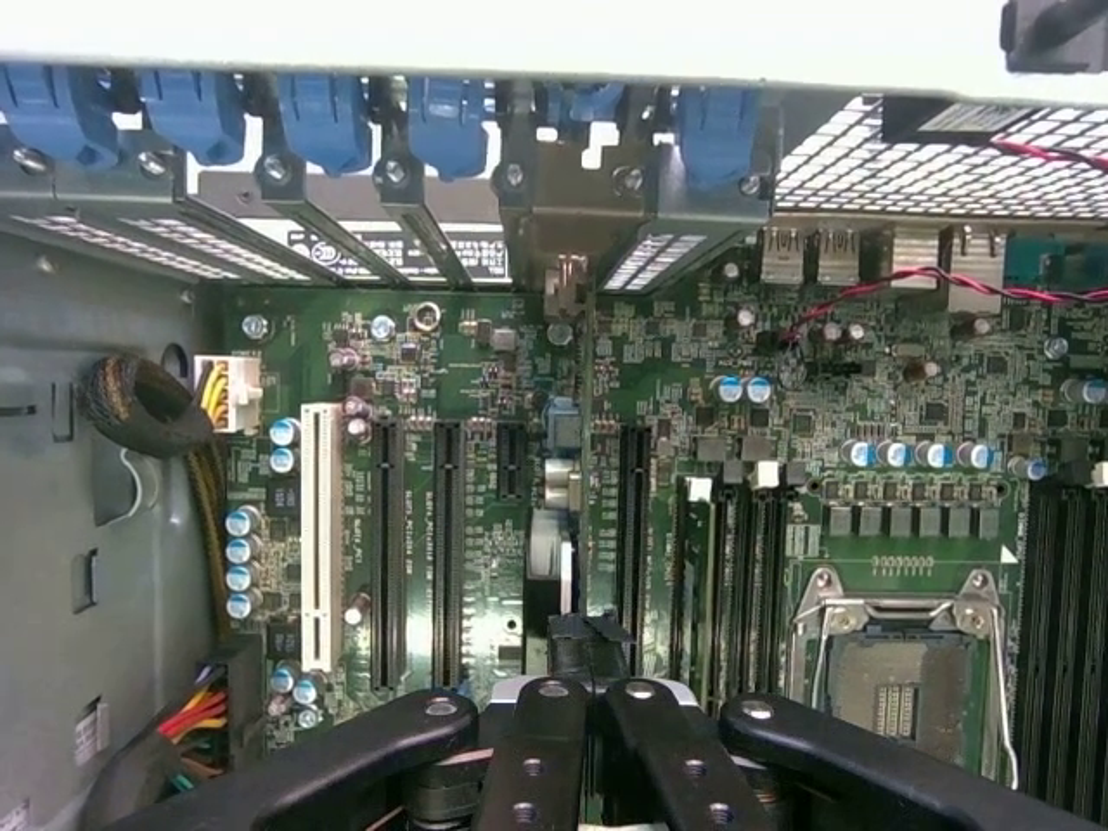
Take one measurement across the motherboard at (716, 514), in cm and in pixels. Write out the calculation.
Actual size: about 27.3 cm
Edges: (229, 494), (1026, 528)
Size in pixels = sqrt((1026 - 229)^2 + (528 - 494)^2) = 798 px
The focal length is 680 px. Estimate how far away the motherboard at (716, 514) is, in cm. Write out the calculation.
Distance = focal length * actual size / size in pixels = 680 * 27.3 / 798 = 23.3 cm
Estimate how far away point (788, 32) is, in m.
0.076
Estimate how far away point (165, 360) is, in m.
0.204
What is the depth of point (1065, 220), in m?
0.194
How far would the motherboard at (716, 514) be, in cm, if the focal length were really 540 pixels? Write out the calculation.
Distance = focal length * actual size / size in pixels = 540 * 27.3 / 798 = 18.5 cm
